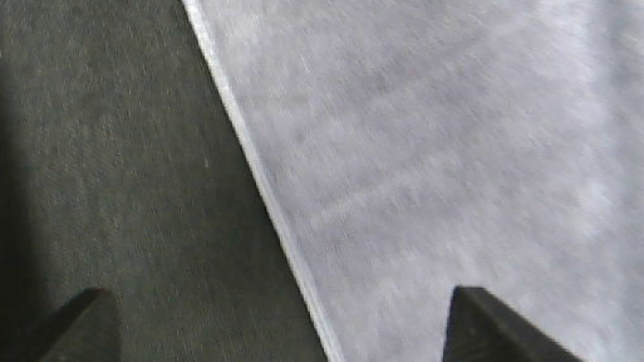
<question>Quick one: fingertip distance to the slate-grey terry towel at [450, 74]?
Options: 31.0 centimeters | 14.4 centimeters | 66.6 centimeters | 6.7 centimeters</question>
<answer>14.4 centimeters</answer>
